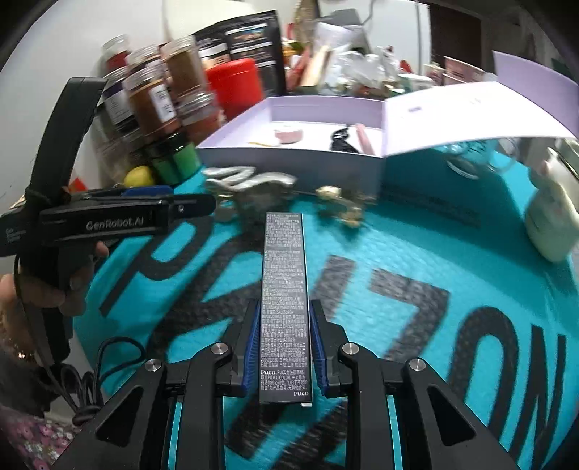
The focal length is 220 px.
Need to know the nearer one: the teal mat at (398,260) or the point at (316,419). Answer: The point at (316,419)
Quick one: depth of the long black carton at (284,289)? Answer: Around 11.8 cm
Given the point at (372,336) and the point at (318,238), return the one closer to the camera. Answer: The point at (372,336)
What's the additional depth of the point at (153,321) compared with the point at (349,374)? Answer: Around 10.1 cm
Does the gap between the lens and the point at (242,157) exceed 51 cm? Answer: No
